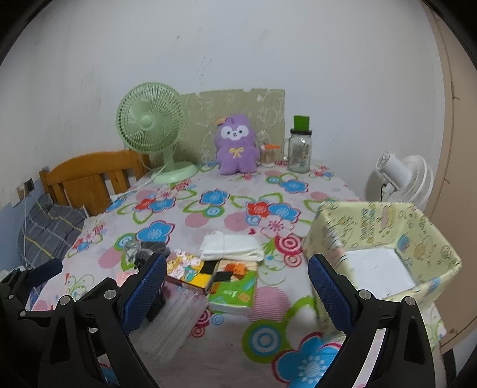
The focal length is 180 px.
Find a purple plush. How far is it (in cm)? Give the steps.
Pixel: (237, 154)
Edges: (217, 147), (254, 142)
Size in the image = sqrt((254 - 217)^2 + (147 - 142)^2) = 37 px
Physical size: about 12.1 cm
Depth = focal length * physical size / size in the image = 180 * 12.1 / 37 = 58.9 cm
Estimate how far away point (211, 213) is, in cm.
39.7
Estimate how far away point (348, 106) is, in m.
0.563
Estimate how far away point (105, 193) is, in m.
0.768
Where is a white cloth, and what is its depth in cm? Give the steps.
Pixel: (217, 245)
Edges: (201, 245), (261, 246)
Size in the image = sqrt((261 - 201)^2 + (246 - 245)^2) = 60 px
Physical size: about 8.5 cm
Depth = focal length * physical size / size in the image = 180 * 8.5 / 60 = 25.5 cm
